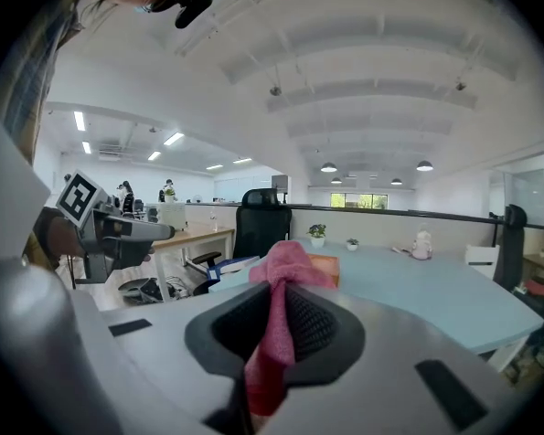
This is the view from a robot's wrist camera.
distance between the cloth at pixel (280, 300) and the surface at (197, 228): 1.45 m
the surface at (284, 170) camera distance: 4.91 m
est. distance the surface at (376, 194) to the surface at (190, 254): 6.37 m
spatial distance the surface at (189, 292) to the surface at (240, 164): 5.39 m
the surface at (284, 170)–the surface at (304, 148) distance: 1.18 m
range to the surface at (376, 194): 4.70 m
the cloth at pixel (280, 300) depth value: 0.10 m
